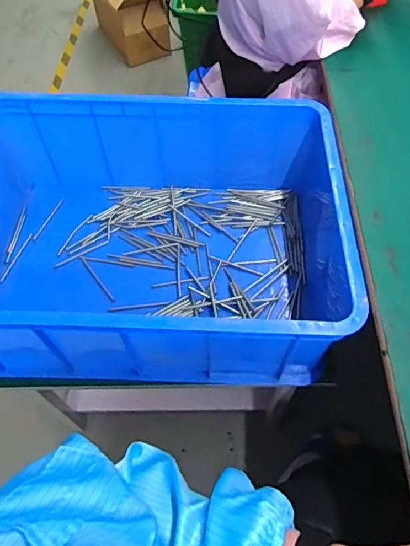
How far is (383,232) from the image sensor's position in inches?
23.27

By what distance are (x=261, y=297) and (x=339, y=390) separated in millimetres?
469

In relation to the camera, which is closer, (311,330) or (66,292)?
(311,330)

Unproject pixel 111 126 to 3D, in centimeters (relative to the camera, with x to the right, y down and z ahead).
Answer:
(-17.1, -27.2, 78.1)

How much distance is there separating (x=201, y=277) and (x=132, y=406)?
0.531m

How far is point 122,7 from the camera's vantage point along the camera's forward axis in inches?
65.81

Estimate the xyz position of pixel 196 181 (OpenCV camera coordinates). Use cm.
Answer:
(-1.8, -19.7, 91.6)

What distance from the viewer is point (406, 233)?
1.927ft

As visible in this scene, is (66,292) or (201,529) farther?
(66,292)

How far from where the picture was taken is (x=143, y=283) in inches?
32.79

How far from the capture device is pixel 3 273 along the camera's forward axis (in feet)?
2.758

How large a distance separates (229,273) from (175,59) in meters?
1.431

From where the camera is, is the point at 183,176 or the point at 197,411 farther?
the point at 197,411

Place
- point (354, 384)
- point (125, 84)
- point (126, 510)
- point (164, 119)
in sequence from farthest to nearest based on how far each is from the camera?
point (125, 84) > point (354, 384) > point (164, 119) > point (126, 510)

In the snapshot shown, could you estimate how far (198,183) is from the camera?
0.920m

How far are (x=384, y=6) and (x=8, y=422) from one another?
1.354 m

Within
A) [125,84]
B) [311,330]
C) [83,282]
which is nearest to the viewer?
[311,330]

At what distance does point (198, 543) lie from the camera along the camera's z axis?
35.8 cm

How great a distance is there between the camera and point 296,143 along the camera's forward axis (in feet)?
2.629

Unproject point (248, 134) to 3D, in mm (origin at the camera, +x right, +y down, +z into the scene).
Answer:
(82, -263, 797)

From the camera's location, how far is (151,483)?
0.402 m

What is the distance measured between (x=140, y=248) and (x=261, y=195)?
27.1cm

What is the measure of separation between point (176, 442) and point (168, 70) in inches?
57.03
